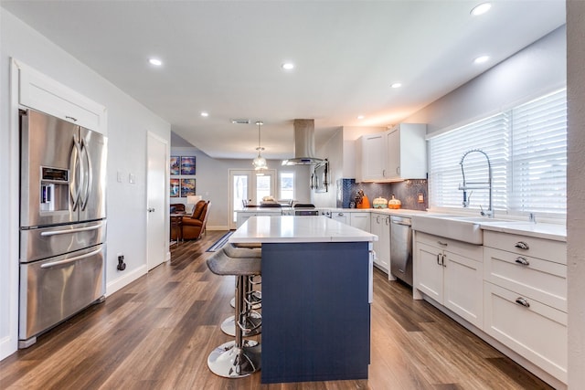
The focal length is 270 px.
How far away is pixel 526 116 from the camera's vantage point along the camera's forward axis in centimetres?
230

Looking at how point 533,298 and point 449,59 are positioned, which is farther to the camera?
point 449,59

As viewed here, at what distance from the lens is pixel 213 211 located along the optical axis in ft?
28.7

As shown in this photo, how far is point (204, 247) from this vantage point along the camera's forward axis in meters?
5.83

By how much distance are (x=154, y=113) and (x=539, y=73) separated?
4504 mm

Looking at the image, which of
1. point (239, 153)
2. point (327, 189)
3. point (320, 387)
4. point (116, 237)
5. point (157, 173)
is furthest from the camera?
point (239, 153)

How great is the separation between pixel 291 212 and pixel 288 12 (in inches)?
119

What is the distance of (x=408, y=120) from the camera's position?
4.32 metres

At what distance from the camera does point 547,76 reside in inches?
82.6

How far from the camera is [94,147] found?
2.55 metres

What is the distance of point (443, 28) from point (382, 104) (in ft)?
5.54

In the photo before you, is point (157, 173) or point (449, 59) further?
point (157, 173)

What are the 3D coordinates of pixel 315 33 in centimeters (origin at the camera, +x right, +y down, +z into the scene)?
(18, -127, 209)

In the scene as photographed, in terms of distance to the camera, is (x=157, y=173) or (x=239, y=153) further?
(x=239, y=153)

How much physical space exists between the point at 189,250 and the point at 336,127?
12.5ft

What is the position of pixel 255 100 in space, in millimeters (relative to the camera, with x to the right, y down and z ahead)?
(-484, -1244, 3488)

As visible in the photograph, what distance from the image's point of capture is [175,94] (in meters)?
3.30

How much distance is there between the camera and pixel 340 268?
162cm

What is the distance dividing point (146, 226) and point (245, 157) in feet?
17.0

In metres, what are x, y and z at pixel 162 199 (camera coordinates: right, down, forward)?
(-2.13, 0.07, 4.35)

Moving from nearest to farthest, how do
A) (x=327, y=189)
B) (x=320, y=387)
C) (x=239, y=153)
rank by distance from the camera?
1. (x=320, y=387)
2. (x=327, y=189)
3. (x=239, y=153)

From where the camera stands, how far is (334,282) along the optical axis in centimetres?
161

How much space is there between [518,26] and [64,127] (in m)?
3.66
